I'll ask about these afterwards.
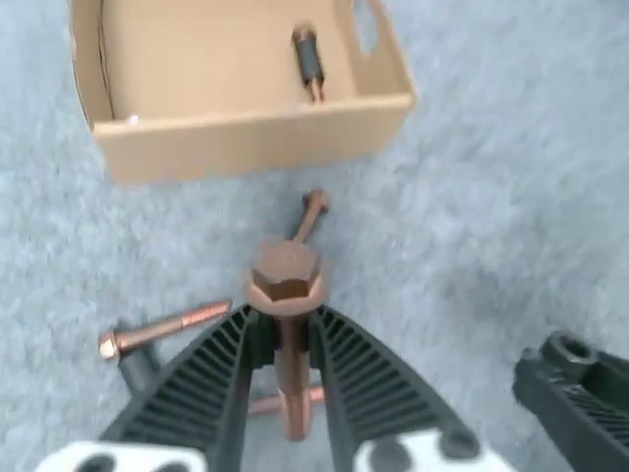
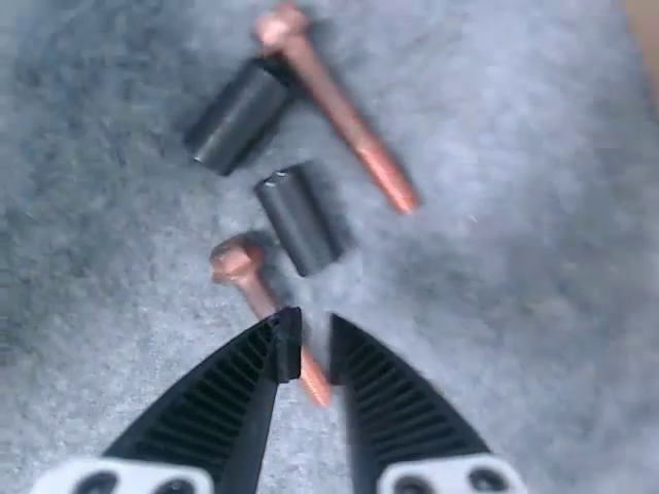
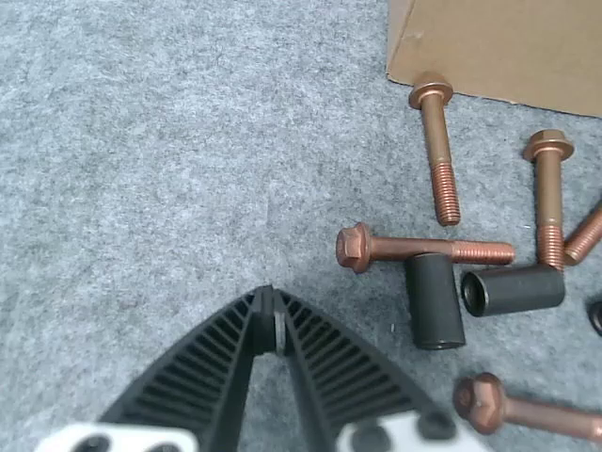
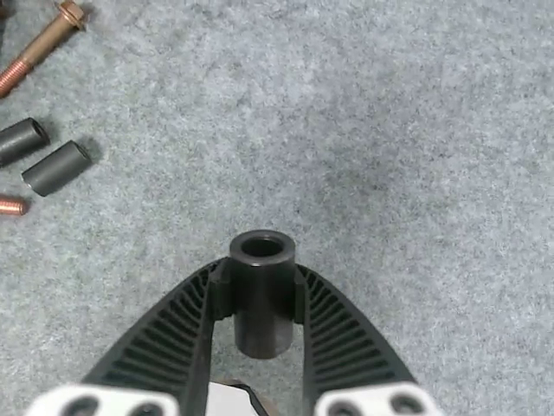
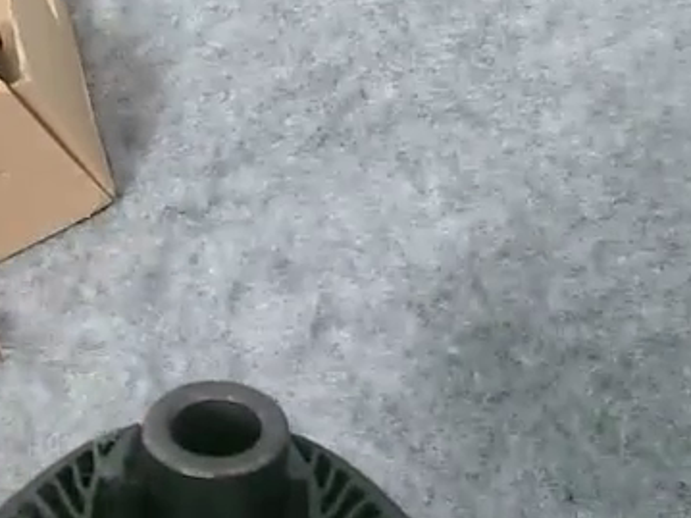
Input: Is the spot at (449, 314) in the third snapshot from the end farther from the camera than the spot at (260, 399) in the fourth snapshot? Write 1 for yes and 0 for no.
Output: 0
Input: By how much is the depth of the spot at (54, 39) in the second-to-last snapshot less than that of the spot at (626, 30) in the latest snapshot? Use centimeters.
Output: 4.0 centimeters.
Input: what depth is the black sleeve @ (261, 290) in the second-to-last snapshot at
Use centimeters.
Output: About 11.8 centimeters.
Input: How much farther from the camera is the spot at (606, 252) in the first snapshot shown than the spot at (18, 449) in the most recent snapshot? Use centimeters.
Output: 9.2 centimeters.
